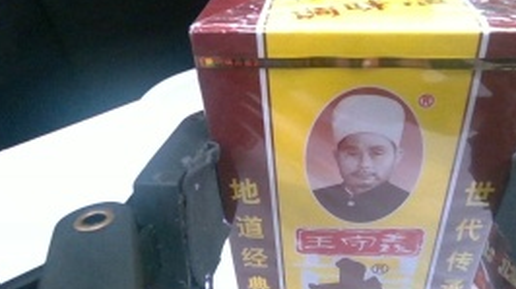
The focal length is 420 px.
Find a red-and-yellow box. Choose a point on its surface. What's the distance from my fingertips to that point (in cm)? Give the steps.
Where the fingertips would meet: at (350, 136), depth ~ 11.2 cm
Red-and-yellow box: at (371, 82), depth ~ 7.7 cm
Ahead = object depth - fingertip depth = 7.7 - 11.2 = -3.5 cm
Right of the fingertips ~ 0.1 cm
Down from the fingertips ~ -1.2 cm
Straight-line distance = sqrt(ahead**2 + right**2 + down**2) = sqrt((-3.5)**2 + 0.1**2 + (-1.2)**2) = 3.7 cm
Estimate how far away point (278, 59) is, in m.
0.07
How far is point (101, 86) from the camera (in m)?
1.10
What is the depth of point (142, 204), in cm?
6.9
